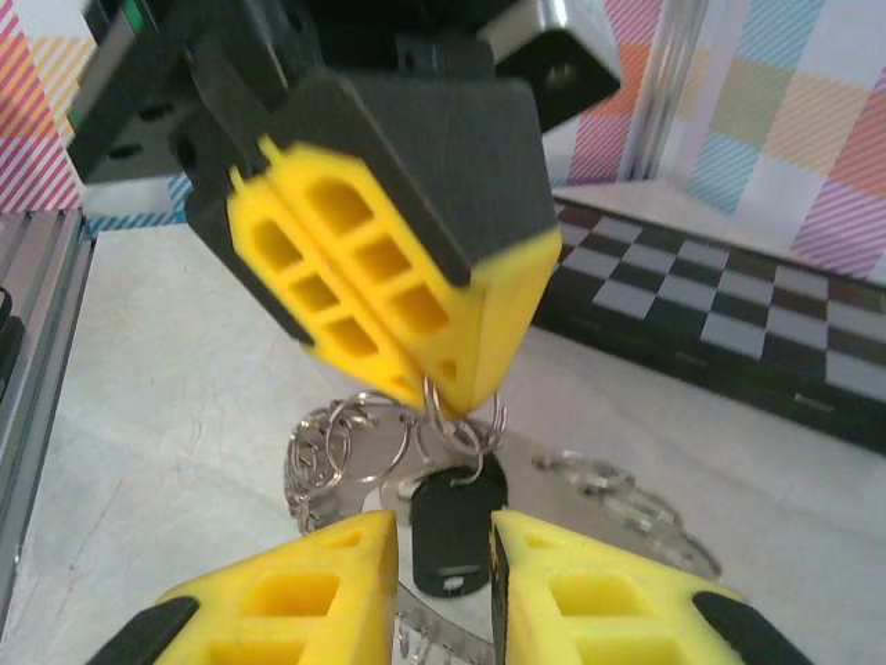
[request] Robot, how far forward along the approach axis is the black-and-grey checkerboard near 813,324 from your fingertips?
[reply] Around 30 centimeters.
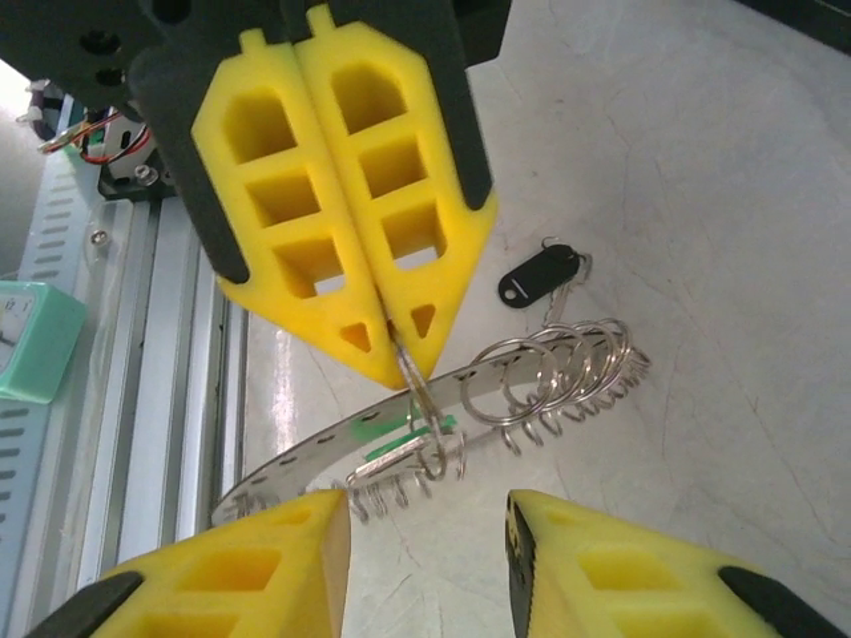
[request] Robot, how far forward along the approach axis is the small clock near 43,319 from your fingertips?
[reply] Around 18 centimeters.
